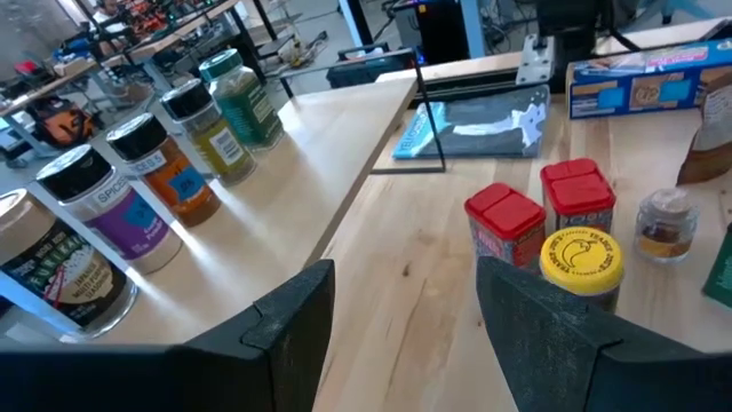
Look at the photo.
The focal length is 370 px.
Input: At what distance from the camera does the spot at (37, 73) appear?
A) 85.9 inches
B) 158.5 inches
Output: B
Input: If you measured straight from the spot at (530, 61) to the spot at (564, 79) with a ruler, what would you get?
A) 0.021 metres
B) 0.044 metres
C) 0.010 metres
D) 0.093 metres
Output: D
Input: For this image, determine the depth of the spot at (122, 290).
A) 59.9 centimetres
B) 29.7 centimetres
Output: B
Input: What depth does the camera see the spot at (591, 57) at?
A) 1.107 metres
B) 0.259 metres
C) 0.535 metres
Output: C
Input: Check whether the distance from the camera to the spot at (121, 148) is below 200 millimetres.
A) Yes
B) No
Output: B
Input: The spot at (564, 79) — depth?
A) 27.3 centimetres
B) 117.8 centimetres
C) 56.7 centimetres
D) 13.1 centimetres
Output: C
